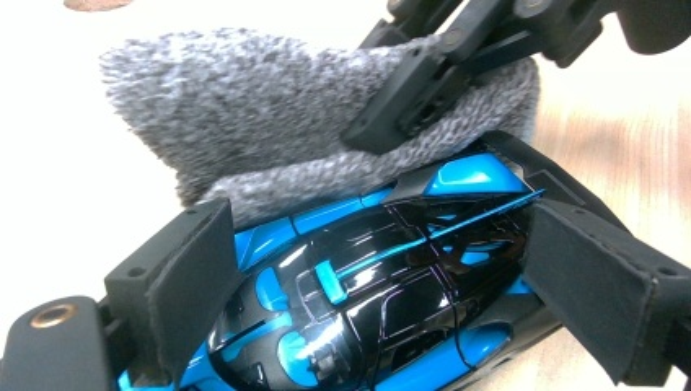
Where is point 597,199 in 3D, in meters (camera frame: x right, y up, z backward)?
(0.072, -0.001, -0.101)

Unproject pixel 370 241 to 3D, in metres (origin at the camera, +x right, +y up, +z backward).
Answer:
(0.007, -0.013, -0.097)

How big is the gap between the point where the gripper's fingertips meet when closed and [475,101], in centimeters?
5.3

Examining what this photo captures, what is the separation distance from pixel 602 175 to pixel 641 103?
3.27 inches

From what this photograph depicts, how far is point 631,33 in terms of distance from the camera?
0.484ft

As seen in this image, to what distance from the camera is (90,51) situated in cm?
21.0

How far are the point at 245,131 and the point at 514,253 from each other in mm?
85

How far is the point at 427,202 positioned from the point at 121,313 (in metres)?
0.09

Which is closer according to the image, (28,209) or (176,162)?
(176,162)

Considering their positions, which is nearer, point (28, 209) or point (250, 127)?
point (250, 127)

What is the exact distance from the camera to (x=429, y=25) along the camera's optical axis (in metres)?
0.13

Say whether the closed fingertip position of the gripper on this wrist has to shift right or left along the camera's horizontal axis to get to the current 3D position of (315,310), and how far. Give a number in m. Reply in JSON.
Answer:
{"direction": "left", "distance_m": 0.017}

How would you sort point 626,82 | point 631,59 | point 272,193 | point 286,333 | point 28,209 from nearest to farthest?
point 286,333
point 272,193
point 28,209
point 626,82
point 631,59

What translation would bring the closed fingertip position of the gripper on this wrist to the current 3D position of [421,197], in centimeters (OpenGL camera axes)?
(1.5, 0.7, -0.1)

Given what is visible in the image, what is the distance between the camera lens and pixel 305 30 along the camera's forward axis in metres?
0.24

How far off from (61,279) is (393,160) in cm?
12.0

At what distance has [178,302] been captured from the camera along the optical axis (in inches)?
2.41

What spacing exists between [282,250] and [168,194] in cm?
7.2

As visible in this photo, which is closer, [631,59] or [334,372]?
[334,372]

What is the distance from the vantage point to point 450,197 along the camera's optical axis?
114 millimetres

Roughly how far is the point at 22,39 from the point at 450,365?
0.29m

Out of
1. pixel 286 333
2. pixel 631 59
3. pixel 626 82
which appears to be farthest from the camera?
pixel 631 59

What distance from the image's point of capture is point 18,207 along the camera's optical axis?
0.14m

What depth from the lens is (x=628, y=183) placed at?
0.17 m

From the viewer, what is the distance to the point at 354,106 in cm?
11.3

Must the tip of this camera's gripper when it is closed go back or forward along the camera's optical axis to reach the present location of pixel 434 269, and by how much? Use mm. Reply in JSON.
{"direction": "back", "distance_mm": 21}

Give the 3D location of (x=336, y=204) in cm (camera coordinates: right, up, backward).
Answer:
(-0.3, -0.3, -11.7)
